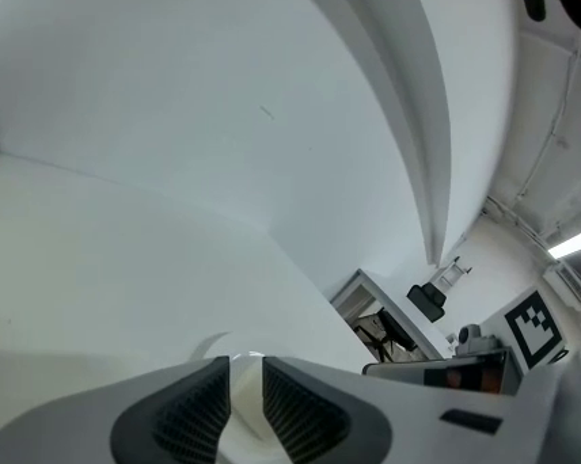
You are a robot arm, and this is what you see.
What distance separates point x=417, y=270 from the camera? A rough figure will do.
121 inches

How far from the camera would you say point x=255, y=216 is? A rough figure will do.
24 inches

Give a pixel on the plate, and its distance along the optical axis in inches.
x=216, y=349, 6 inches

